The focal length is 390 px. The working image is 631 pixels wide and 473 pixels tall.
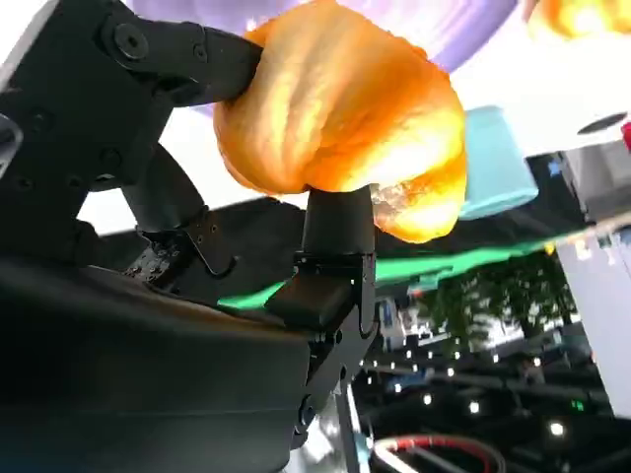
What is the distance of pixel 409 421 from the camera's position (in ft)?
15.718

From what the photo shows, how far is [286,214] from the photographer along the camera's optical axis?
791 mm

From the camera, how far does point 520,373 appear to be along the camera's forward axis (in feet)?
15.896

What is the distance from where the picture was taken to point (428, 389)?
4826mm

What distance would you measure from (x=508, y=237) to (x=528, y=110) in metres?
0.473

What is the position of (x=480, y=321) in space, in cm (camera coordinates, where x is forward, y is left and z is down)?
(420.3, -179.8, 89.0)

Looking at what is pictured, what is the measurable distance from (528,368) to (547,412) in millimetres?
531

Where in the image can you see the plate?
[463, 24]

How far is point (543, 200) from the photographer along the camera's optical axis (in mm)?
877

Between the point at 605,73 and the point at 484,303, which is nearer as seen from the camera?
the point at 605,73

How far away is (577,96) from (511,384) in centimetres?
531.0

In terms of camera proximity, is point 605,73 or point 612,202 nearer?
point 605,73

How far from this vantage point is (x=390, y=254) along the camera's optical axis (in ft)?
2.565

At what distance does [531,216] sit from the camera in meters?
0.868

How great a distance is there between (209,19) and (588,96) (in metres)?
0.453

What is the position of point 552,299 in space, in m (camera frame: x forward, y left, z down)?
(3.656, -2.258, 0.561)

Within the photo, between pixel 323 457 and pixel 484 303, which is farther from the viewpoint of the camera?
pixel 484 303

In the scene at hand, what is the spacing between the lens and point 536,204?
2.864 ft
